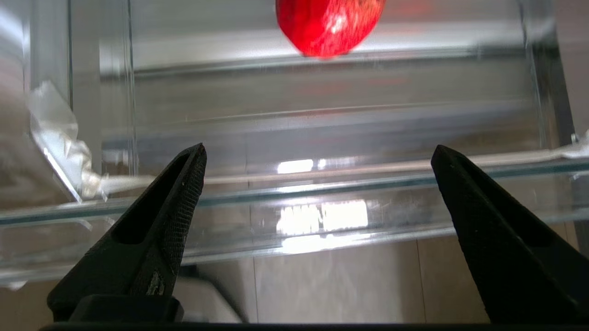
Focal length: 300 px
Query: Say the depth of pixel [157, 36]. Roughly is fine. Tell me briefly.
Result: Looks like 270 mm.
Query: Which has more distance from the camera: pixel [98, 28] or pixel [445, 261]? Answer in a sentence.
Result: That's pixel [445, 261].
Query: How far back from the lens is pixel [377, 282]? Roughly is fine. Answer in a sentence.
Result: It's about 1080 mm away.
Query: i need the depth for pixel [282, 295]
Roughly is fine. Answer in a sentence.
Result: That's 1039 mm.
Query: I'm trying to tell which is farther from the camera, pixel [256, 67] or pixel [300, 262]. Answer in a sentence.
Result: I think pixel [300, 262].
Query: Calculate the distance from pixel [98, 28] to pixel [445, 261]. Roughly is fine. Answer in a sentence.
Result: My estimate is 1219 mm.
